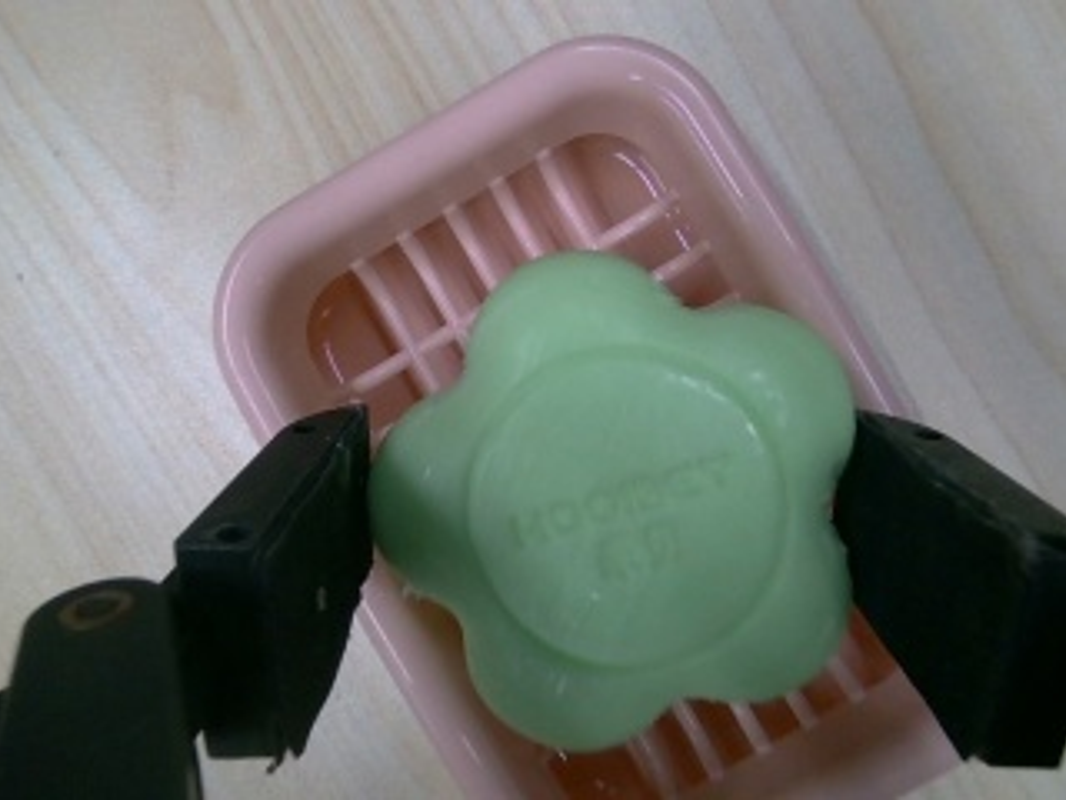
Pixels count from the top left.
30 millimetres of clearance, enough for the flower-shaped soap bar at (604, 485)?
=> No
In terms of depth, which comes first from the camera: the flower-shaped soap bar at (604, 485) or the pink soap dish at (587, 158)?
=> The flower-shaped soap bar, it seems.
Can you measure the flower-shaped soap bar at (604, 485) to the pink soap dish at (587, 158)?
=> My estimate is 6.2 centimetres.
